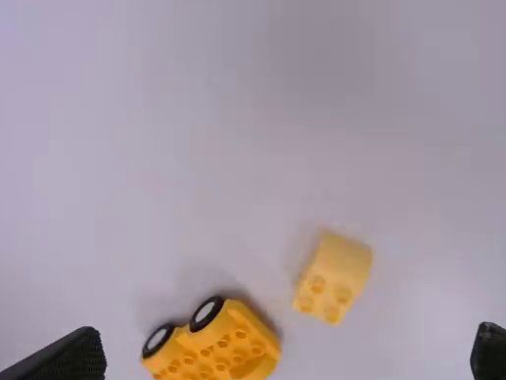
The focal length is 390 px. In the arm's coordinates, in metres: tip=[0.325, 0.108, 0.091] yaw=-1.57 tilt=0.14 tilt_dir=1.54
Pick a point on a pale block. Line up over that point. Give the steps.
Pale block: at (335, 279)
Where the gripper would land: (320, 167)
Offset right in the picture ≈ 0.011 m
Offset up in the picture ≈ -0.062 m
Picture right, in the arm's axes = (cos(yaw), sin(yaw)) = (cos(-1.57), sin(-1.57)) = (0.001, -1.000)
Picture up, in the arm's axes = (-sin(yaw), cos(yaw)) = (1.000, 0.001)
Move = offset right × picture right + offset up × picture up = 0.011 × (0.001, -1.000) + (-0.062) × (1.000, 0.001) = (-0.062, -0.011) m
Target = tip + move = (0.325, 0.108) + (-0.062, -0.011) = (0.263, 0.097) m
Distance to move = √((-0.062)² + (-0.011)²) = 0.063 m
Lined up to begin with (within 0.02 m)? 0.063 ≥ 0.02, so no
